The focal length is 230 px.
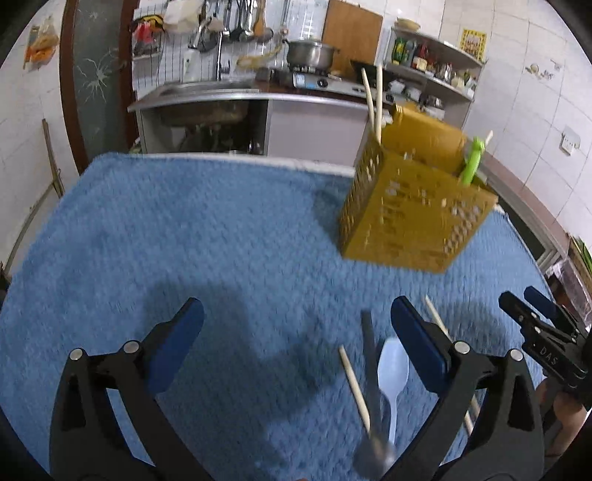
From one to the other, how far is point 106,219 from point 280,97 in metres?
0.849

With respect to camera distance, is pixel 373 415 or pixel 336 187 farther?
pixel 336 187

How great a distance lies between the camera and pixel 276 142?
40.61 inches

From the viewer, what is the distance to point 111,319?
0.493ft

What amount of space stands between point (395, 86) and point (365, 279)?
1682 mm

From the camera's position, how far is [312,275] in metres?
0.228

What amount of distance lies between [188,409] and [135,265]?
0.501 feet

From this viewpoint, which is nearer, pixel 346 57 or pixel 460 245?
pixel 460 245

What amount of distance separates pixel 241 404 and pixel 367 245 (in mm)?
193

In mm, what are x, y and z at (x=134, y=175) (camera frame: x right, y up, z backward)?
(-267, 101, -301)

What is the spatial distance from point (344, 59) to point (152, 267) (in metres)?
1.646

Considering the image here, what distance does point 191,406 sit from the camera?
12.2cm

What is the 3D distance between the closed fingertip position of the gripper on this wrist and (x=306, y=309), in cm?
7.7

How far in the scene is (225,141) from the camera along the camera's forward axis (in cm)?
130.7

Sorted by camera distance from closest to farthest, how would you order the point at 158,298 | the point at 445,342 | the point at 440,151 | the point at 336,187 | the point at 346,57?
the point at 445,342 → the point at 158,298 → the point at 440,151 → the point at 336,187 → the point at 346,57

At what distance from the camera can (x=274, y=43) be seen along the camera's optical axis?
1024 millimetres

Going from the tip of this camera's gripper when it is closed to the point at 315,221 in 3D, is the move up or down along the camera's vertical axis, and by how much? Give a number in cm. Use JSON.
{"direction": "up", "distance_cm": 5.2}

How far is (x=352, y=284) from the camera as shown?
228 mm

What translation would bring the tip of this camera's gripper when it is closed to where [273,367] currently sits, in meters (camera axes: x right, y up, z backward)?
(-0.018, -0.069, -0.028)

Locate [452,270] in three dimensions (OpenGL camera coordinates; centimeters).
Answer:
(22.1, -4.8, -26.5)

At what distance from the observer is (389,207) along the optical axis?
0.198 meters

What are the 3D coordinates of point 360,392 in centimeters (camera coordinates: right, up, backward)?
(5.3, -12.7, -14.9)

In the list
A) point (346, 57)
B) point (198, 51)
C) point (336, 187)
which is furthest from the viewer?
point (346, 57)

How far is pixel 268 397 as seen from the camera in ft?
0.461

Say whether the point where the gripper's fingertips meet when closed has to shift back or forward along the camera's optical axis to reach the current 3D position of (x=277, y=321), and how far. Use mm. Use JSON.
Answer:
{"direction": "forward", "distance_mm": 57}

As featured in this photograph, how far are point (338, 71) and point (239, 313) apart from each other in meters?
1.624

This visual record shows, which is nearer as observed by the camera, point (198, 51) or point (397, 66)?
point (198, 51)
